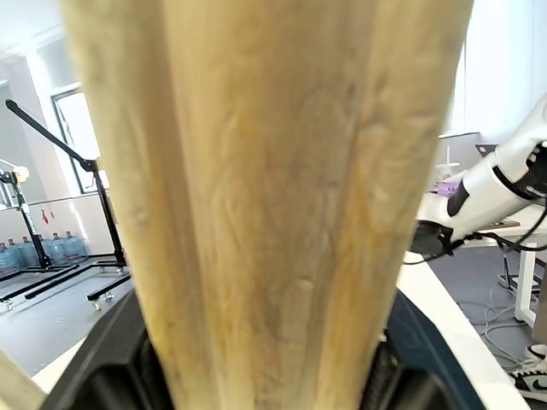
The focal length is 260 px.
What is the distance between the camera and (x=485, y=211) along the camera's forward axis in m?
0.330

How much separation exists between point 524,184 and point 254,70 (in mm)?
384

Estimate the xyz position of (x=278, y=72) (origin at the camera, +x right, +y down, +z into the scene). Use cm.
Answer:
(0.1, -2.5, 4.3)

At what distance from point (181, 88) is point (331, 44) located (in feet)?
0.086

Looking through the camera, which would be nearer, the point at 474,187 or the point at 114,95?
the point at 114,95

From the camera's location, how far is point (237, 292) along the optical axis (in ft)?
0.184

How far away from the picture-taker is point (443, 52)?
44 mm

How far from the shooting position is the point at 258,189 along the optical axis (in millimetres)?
49

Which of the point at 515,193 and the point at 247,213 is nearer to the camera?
the point at 247,213

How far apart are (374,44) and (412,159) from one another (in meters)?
0.021

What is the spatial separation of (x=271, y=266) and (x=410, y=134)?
0.037m

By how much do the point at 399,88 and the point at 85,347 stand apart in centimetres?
8.7

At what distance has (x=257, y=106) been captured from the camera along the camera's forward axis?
45mm

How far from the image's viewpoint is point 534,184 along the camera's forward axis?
0.288 m

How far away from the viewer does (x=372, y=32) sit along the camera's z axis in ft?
0.141

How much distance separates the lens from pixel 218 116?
4.6 cm

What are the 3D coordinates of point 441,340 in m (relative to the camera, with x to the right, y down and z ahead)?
(0.042, 0.029, 0.064)

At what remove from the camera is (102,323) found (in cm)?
6.6

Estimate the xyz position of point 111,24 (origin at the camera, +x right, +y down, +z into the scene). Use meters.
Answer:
(-0.027, -0.033, 0.043)

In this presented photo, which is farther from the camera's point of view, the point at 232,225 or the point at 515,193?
the point at 515,193
